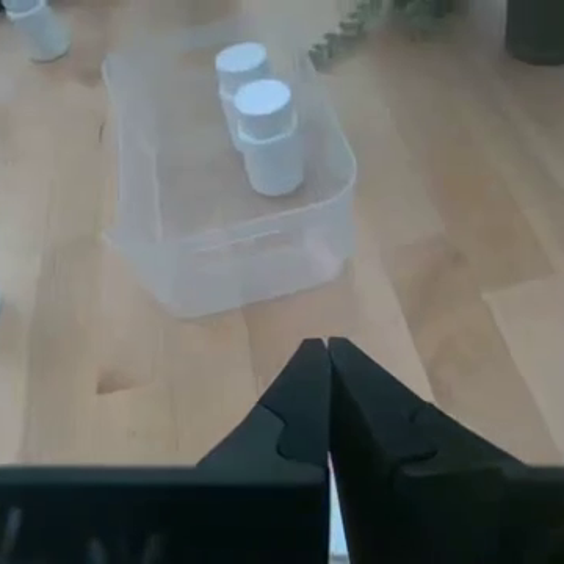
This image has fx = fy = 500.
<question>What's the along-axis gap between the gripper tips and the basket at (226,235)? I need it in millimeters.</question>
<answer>145 mm in the pointing direction.</answer>
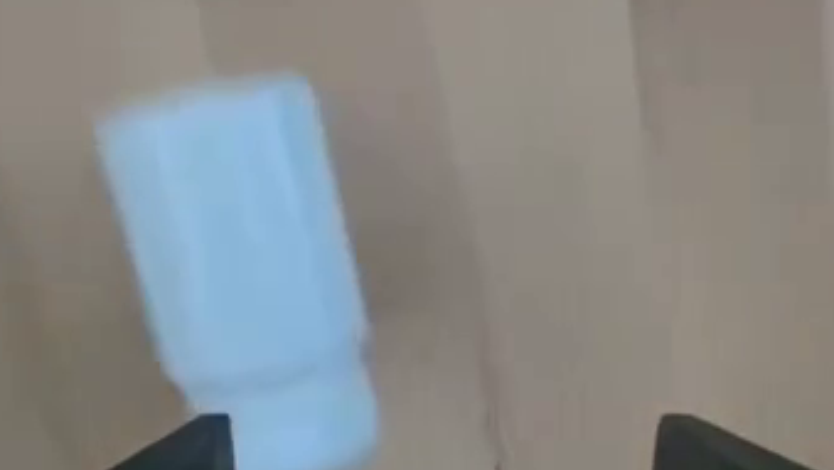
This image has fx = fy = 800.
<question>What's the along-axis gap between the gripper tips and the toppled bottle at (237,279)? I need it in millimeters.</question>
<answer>52 mm in the pointing direction.</answer>
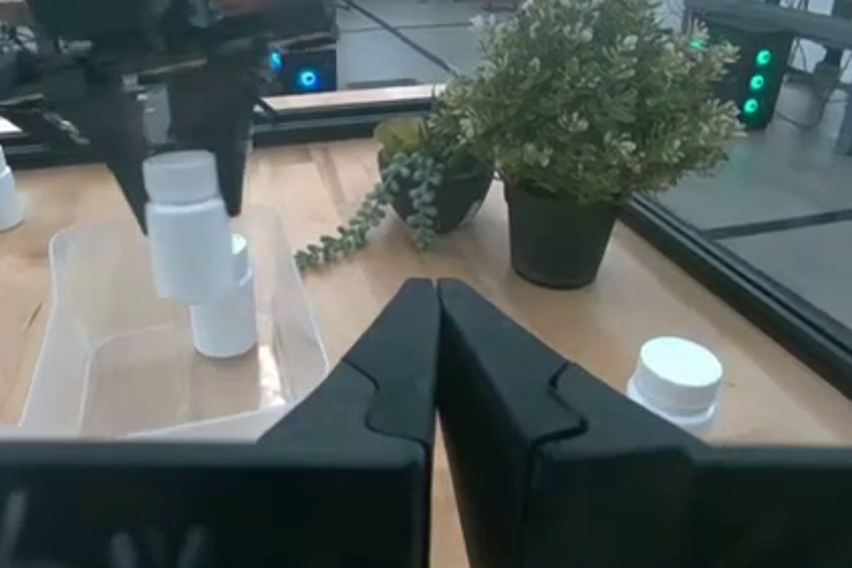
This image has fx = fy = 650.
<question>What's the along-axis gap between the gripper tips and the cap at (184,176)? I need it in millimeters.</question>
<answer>199 mm in the pointing direction.</answer>
